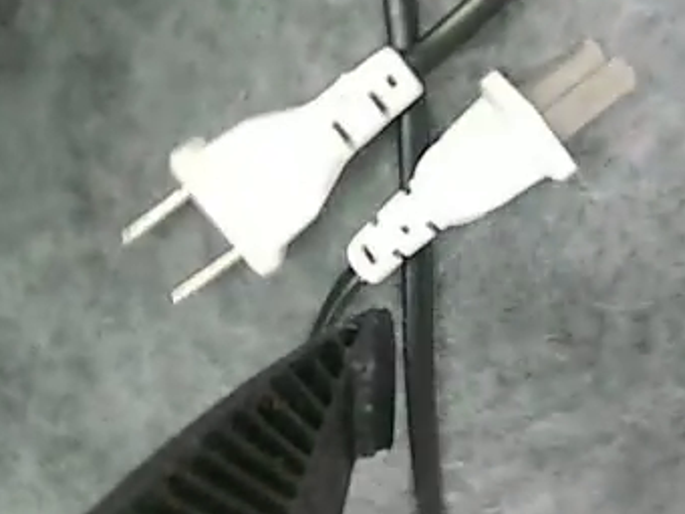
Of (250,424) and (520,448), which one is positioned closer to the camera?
(250,424)

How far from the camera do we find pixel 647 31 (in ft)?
0.49

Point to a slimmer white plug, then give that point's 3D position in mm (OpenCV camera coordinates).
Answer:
(478, 172), at (21, -13, 139)

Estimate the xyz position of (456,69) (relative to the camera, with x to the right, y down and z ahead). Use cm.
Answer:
(1.9, -3.2, 15.1)

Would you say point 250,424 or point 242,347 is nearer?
point 250,424

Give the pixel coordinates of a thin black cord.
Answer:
[412, 400]

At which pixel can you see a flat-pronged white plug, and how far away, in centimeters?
(270, 182), 14.5 centimeters

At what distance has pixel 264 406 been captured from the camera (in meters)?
0.11

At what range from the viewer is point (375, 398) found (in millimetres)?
124

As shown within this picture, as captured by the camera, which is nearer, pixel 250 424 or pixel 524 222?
pixel 250 424

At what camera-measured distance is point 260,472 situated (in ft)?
0.33

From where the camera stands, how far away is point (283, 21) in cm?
15.0

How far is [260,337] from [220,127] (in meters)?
0.04

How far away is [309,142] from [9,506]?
0.276 feet

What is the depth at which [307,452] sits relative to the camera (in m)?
0.11

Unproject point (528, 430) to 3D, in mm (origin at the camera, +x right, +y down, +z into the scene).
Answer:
(34, 32, 168)

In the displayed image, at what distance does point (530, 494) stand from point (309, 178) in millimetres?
74

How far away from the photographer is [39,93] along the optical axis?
15.2 centimetres

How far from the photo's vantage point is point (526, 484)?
17.0 cm
